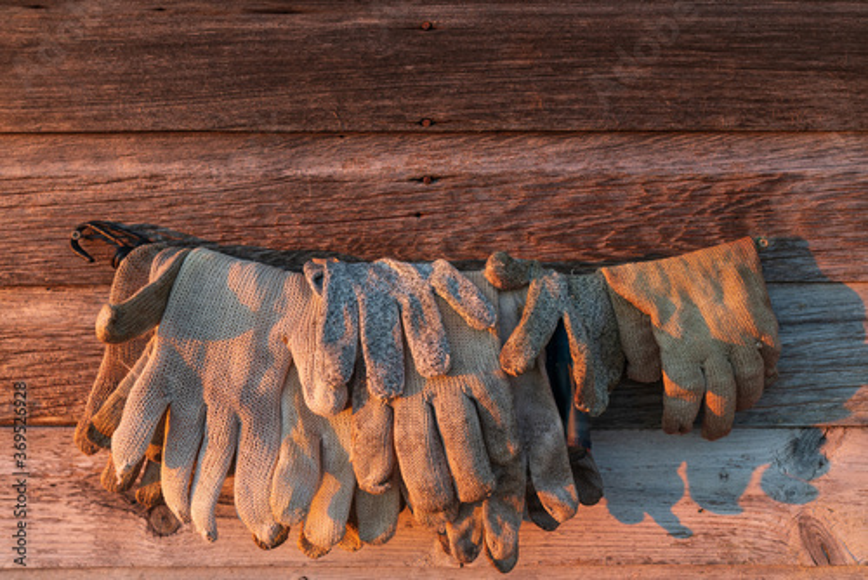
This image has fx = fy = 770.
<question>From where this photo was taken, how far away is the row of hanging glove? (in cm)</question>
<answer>Its depth is about 54.7 centimeters.</answer>
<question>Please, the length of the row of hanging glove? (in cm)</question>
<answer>I make the row of hanging glove about 50.0 centimeters.</answer>
